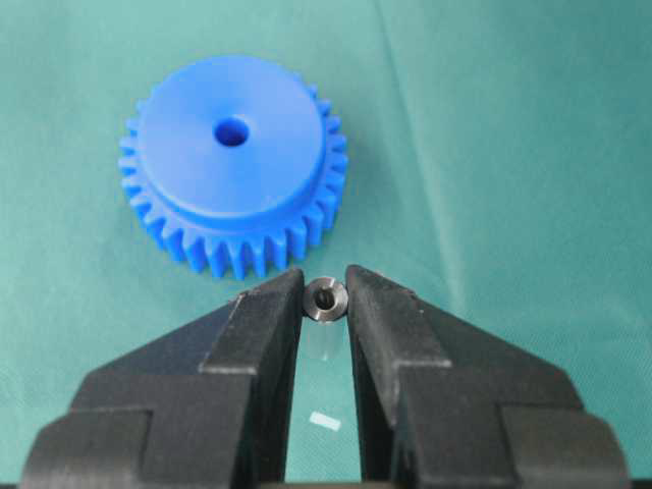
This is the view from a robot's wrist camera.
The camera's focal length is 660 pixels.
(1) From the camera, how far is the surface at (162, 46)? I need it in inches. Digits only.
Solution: 10.6
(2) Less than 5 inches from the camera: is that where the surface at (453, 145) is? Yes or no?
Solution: No
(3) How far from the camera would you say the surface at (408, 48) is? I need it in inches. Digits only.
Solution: 10.9
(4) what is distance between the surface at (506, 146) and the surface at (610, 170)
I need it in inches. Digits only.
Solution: 1.7
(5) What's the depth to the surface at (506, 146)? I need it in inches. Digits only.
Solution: 10.4
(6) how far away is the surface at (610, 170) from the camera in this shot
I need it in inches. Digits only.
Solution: 10.3
